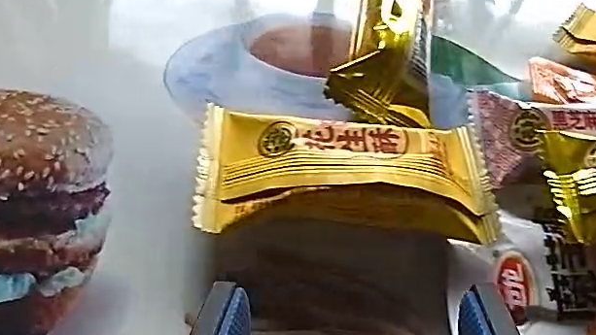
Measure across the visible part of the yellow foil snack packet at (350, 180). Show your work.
Real span ≈ 8.0 cm
Endpoints: (197, 167), (491, 192)
Span in pixels = sqrt((491 - 197)^2 + (192 - 167)^2) = 295 px
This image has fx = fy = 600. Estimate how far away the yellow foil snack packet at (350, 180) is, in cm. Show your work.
Depth = focal length * real span / span in pixels = 600 * 8.0 / 295 = 16.3 cm
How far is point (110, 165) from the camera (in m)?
0.16
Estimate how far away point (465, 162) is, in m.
0.17
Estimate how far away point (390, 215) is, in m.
0.16
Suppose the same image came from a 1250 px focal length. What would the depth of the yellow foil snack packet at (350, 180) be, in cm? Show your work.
Depth = focal length * real span / span in pixels = 1250 * 8.0 / 295 = 33.9 cm
